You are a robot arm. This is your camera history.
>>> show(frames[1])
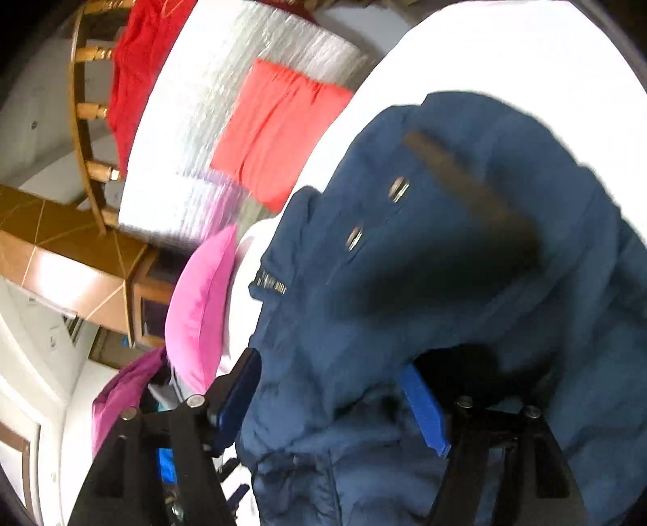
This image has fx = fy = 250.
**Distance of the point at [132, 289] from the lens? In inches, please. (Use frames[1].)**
30.1

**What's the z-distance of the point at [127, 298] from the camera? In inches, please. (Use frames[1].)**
30.2

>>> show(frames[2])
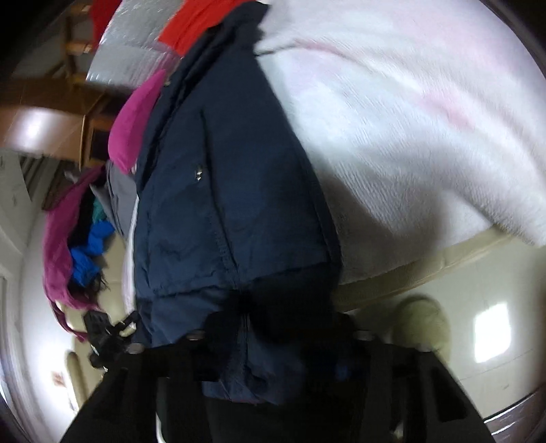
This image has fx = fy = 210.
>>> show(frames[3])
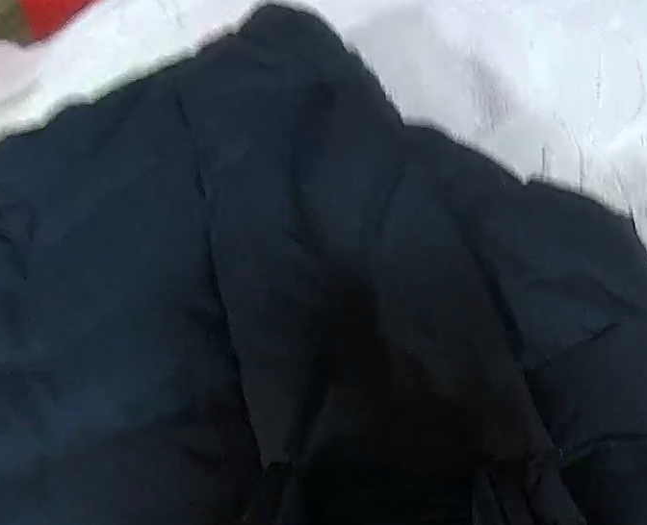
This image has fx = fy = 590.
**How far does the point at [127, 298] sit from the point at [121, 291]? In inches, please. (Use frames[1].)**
1.5

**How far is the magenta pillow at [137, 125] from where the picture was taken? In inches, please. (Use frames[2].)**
21.9

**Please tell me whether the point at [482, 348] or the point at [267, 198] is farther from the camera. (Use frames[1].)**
point at [267, 198]

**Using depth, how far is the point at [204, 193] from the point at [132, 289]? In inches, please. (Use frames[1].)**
18.7

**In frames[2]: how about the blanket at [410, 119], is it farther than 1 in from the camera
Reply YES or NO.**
YES

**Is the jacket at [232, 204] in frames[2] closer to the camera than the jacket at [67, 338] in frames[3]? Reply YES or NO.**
YES

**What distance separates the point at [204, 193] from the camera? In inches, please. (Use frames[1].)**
32.7

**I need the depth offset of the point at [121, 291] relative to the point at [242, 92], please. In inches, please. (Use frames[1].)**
6.9

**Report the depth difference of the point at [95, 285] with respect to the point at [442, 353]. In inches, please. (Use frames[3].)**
2.2

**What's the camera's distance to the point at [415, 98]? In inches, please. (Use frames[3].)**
10.8

